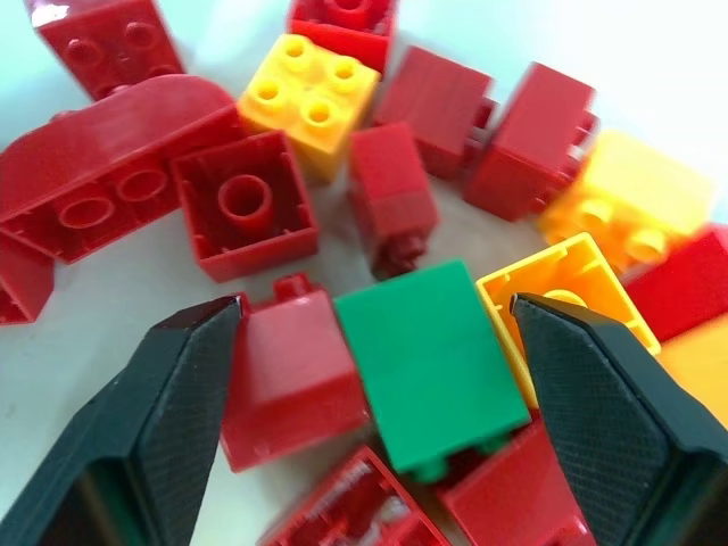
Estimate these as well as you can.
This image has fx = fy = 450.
**Question:** Sweeping your gaze from the left side of the picture, which of the yellow brick located at <570, 272> or the green block located at <438, 381> would you notice later?
[A] the yellow brick [B] the green block
**Answer:** A

**Question:** Which direction, right or left, is a sideways-moving arm going if it passes over the yellow brick located at <570, 272> before the green block located at <438, 381>?
[A] right [B] left
**Answer:** B

**Question:** In a y-up frame laid over the photo, is the y component of the offset vector from the green block located at <438, 381> toward the yellow brick located at <570, 272> positive or negative?
[A] negative [B] positive
**Answer:** B

